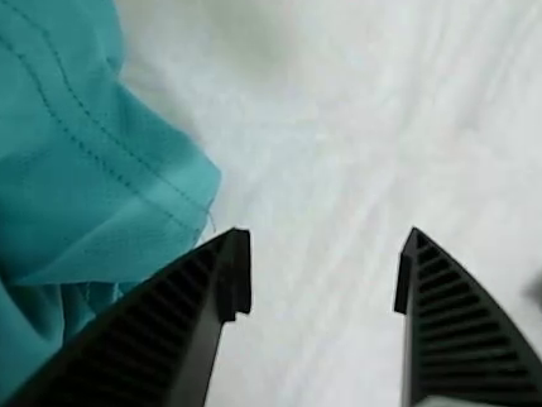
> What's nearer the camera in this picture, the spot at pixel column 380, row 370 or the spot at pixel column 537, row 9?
Between the spot at pixel column 380, row 370 and the spot at pixel column 537, row 9, the lens is nearest to the spot at pixel column 537, row 9.
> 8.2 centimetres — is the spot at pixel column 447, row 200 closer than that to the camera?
no
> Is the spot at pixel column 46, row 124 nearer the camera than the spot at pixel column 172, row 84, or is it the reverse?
Between the spot at pixel column 46, row 124 and the spot at pixel column 172, row 84, the lens is nearest to the spot at pixel column 46, row 124.
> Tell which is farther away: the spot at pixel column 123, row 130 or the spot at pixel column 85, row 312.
Of the pair the spot at pixel column 123, row 130 and the spot at pixel column 85, row 312, the one farther out is the spot at pixel column 85, row 312.
